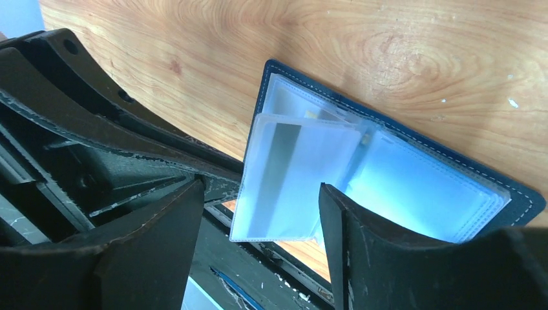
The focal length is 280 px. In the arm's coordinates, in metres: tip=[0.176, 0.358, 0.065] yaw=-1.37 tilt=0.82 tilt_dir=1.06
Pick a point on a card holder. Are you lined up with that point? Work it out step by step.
Card holder: at (408, 177)
Spot straight below the gripper: (265, 184)
Gap right in the picture ≈ 0.062 m
Gap up in the picture ≈ 0.008 m
Picture right, in the arm's axes = (cos(yaw), sin(yaw)) = (cos(-1.37), sin(-1.37)) = (0.199, -0.980)
Picture up, in the arm's axes = (-sin(yaw), cos(yaw)) = (0.980, 0.199)
Move = gap right × picture right + gap up × picture up = 0.062 × (0.199, -0.980) + 0.008 × (0.980, 0.199) = (0.020, -0.059) m
Target = tip + move = (0.176, 0.358) + (0.020, -0.059) = (0.196, 0.299) m
Length of the move = √(0.020² + (-0.059)²) = 0.062 m
Lined up (within 0.02 m)? 0.062 ≥ 0.02, so no
